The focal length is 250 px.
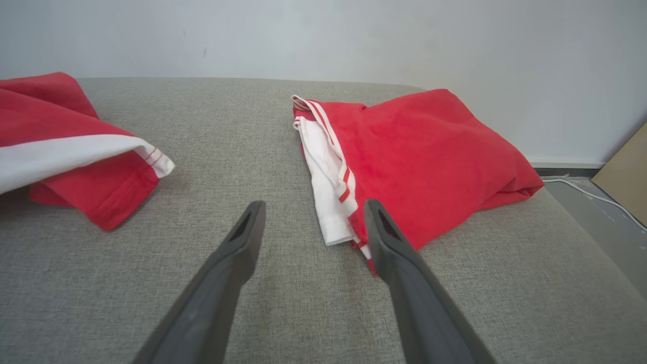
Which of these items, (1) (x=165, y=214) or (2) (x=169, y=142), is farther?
(2) (x=169, y=142)

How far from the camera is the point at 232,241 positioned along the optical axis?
0.275 ft

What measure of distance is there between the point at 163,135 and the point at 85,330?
0.167 meters

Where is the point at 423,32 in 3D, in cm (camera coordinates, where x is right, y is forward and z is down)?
(21.9, 52.8, -32.5)

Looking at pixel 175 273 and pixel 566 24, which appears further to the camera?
pixel 566 24

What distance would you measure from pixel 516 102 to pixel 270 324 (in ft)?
2.687

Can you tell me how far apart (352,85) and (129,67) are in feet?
1.570

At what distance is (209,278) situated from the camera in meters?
0.069

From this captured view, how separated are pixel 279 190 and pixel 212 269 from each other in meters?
0.127

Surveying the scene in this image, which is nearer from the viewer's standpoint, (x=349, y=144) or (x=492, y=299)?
(x=492, y=299)

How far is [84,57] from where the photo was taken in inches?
19.01

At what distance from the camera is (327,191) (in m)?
0.181

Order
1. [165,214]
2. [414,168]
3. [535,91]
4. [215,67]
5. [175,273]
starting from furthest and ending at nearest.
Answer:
[535,91] → [215,67] → [414,168] → [165,214] → [175,273]

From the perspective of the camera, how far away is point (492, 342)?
0.137 m

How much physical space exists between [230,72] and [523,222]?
570 mm

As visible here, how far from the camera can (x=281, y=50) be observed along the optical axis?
0.522m

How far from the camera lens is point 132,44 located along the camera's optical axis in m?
0.481

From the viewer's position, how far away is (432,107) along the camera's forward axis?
0.253 metres

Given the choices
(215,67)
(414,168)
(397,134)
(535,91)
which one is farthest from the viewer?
(535,91)

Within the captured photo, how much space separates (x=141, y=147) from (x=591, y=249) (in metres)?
0.351

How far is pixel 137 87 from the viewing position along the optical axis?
0.323 m

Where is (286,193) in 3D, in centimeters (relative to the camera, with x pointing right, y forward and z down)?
(-2.8, 19.7, 0.9)

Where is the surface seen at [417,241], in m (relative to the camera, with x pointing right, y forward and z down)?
(0.063, 0.164, 0.040)
